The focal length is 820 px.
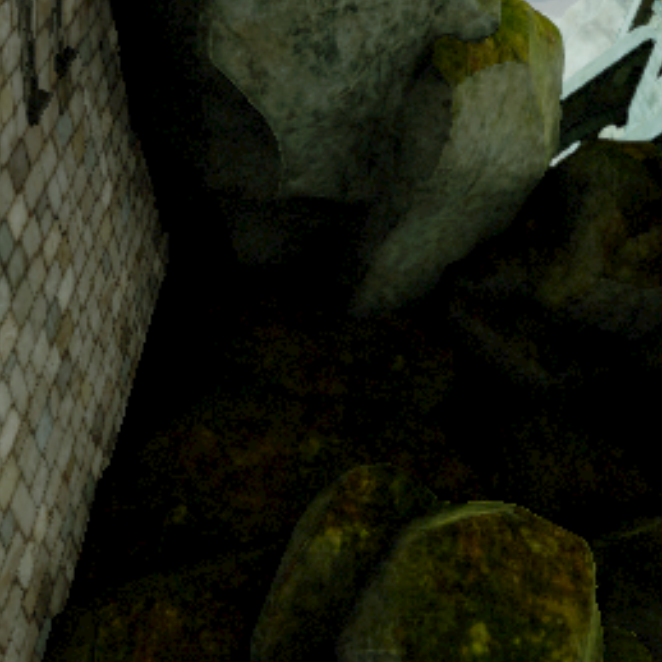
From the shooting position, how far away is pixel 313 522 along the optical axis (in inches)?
341

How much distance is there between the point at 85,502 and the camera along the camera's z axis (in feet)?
35.0

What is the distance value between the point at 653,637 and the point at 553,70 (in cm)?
819

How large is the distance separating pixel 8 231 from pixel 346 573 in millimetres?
4603

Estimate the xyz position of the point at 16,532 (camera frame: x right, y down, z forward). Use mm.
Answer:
(-2969, 1941, 8579)

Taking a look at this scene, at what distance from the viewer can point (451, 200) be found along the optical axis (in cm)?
1144

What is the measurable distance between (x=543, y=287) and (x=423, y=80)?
170 inches

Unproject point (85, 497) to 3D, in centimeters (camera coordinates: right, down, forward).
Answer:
(-291, 201, 1068)

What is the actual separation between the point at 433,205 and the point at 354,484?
14.4 feet

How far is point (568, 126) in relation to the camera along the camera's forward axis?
24.1m

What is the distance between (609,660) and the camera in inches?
331

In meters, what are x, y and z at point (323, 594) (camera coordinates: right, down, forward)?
(-0.01, 2.62, 8.39)

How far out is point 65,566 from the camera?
997 cm

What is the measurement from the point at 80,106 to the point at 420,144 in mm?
4092

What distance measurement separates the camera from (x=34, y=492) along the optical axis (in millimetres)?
8974

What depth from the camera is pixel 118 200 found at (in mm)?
11619

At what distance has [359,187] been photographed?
11.5 m

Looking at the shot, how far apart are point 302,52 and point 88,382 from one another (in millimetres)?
4768
